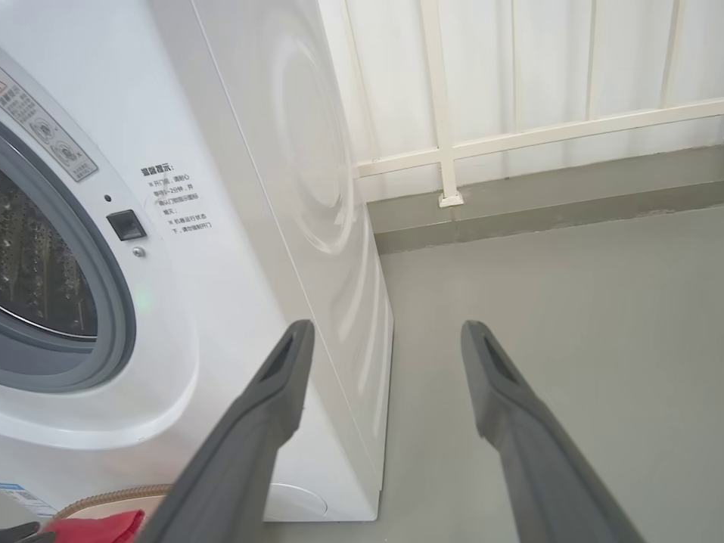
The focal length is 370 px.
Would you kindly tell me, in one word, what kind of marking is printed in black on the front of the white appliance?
Text

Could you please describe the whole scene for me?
A white front-loading washing machine stands on a smooth grey floor, with its round opening at the left. Behind it, a pale railing runs along a raised grey ledge, and two grey gripper fingers reach in from the bottom. Something red is partly visible in the lower left corner.

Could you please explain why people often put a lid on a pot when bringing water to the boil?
A lid traps heat and steam, so the water boils faster.

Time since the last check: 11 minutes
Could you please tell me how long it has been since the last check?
11 minutes

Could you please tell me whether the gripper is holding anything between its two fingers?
No, it's empty.

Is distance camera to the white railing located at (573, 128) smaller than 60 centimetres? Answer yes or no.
No.

